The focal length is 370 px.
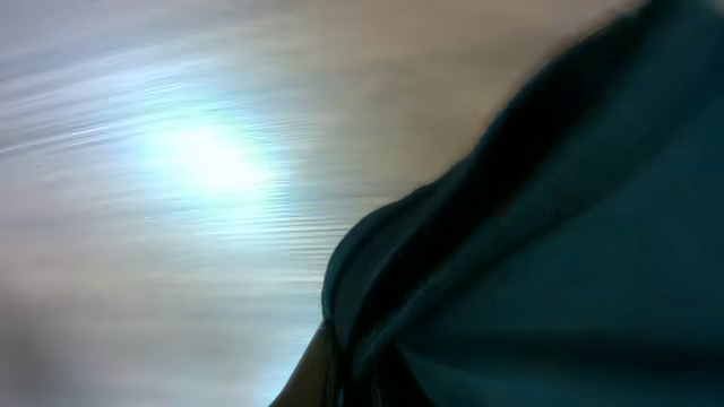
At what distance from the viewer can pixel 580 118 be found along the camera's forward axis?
0.168 meters

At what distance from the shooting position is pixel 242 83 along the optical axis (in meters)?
0.208

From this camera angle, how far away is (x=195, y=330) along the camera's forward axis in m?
0.237

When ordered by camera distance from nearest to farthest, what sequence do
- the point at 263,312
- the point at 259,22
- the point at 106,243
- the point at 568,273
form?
the point at 568,273, the point at 259,22, the point at 263,312, the point at 106,243

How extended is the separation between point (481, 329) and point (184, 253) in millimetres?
182

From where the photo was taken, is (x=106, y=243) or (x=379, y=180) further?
(x=106, y=243)

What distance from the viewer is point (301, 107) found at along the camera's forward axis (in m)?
0.200

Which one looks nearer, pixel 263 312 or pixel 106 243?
pixel 263 312

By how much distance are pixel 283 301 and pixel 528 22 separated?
19.4 cm

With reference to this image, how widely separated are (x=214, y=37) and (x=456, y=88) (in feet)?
0.458

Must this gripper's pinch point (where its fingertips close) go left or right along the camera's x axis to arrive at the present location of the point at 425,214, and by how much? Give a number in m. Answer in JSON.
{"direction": "right", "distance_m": 0.035}

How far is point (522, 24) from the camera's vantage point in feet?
0.550

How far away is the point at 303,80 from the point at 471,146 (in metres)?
0.095

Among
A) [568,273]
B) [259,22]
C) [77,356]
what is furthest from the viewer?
[77,356]

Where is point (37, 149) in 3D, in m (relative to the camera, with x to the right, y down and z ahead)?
(-0.225, -0.037, 0.255)

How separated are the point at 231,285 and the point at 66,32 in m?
0.197

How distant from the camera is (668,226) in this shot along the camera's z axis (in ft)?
0.543

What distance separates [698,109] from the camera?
0.156 metres

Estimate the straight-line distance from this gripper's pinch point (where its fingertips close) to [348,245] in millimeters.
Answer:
107

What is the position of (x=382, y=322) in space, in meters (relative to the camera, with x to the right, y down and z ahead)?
(0.013, 0.066, 0.201)

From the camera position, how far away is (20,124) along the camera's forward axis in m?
0.256

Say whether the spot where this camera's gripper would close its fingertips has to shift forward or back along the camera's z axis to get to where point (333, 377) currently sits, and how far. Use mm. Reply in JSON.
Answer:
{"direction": "back", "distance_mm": 30}

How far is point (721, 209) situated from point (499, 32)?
0.409 feet

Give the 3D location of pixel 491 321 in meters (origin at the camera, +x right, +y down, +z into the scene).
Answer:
(0.069, 0.062, 0.189)

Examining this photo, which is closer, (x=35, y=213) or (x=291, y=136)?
(x=291, y=136)

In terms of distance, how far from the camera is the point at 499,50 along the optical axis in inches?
6.75

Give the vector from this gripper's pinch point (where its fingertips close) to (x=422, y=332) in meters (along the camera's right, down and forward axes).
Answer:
(0.035, 0.036, 0.104)
